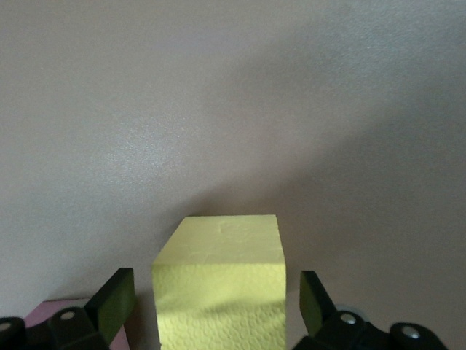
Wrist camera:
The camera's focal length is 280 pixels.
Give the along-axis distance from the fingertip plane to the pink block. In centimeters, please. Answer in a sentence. The remaining forward travel before the fingers are even with the pink block is 3.4 centimetres.
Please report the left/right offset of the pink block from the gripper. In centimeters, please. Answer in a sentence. The left/right gap between the gripper fingers and the pink block measures 12.6 centimetres left.
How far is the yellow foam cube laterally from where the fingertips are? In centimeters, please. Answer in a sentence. Seen from the wrist camera, the yellow foam cube is offset from the fingertips by 0.3 centimetres right.
